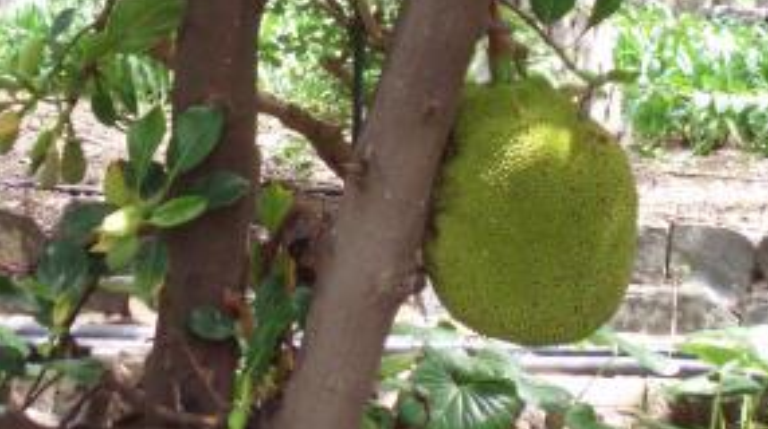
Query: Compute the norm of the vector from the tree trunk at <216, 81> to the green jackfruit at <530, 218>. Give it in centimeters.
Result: Estimated: 51.5cm.
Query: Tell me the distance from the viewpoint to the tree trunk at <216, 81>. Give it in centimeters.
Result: Around 327.2cm.
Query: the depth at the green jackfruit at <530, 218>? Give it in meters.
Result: 3.021m or so.
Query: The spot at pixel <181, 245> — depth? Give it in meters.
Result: Maybe 3.335m.
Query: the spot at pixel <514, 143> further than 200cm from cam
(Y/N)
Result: Y
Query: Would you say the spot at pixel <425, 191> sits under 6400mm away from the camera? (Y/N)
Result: Y
